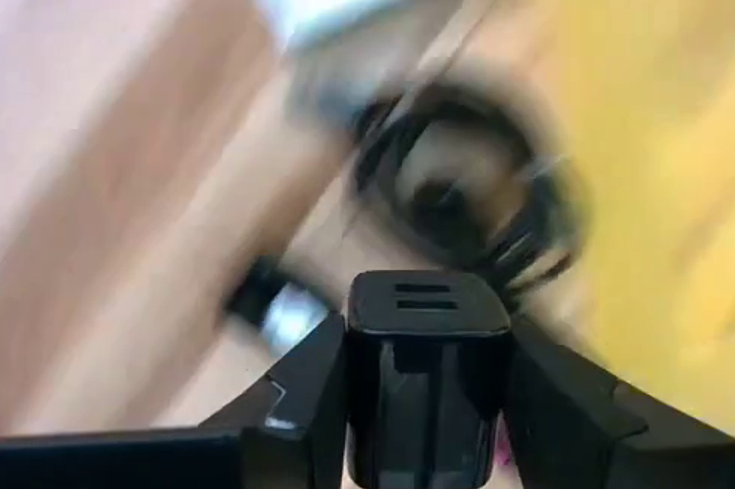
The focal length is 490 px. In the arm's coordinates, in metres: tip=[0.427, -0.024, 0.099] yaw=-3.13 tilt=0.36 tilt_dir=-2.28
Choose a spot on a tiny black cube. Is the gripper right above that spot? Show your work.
Tiny black cube: pixel (420, 378)
Spot straight below the gripper: (438, 344)
Error right in the picture ≈ -0.011 m
Error up in the picture ≈ 0.000 m
Picture right, in the arm's axes = (cos(yaw), sin(yaw)) = (cos(-3.13), sin(-3.13)) = (-1.000, -0.012)
Picture up, in the arm's axes = (-sin(yaw), cos(yaw)) = (0.012, -1.000)
Move = error right × picture right + error up × picture up = -0.011 × (-1.000, -0.012) + 0.000 × (0.012, -1.000) = (0.011, 0.000) m
New position = tip + move = (0.427, -0.024) + (0.011, 0.000) = (0.438, -0.024) m
Distance to move = √(0.011² + 0.000²) = 0.011 m
Lined up (within 0.02 m)? 0.011 < 0.02, so yes
